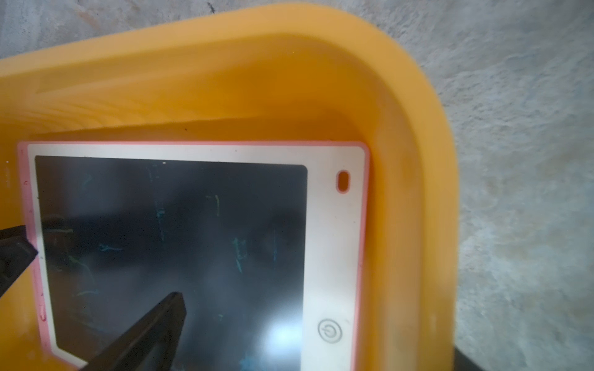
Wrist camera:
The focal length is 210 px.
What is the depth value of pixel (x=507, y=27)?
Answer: 106mm
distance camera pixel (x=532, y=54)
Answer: 105mm
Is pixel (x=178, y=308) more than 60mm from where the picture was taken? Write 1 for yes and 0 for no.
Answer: 1
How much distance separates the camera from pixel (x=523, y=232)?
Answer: 112mm
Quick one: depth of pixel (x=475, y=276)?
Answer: 120mm
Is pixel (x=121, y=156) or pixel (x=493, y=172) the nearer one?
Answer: pixel (x=493, y=172)
